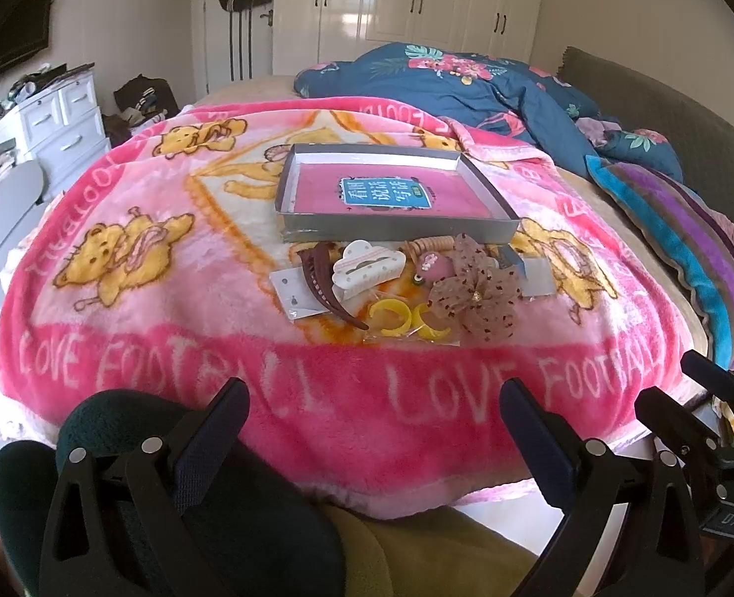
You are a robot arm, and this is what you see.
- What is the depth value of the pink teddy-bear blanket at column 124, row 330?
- 23.1 cm
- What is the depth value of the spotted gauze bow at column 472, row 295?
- 26.4 cm
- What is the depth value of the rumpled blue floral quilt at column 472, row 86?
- 60.2 cm
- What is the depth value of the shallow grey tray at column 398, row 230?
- 34.5 cm
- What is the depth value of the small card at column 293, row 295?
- 26.8 cm
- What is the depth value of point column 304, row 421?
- 20.5 cm
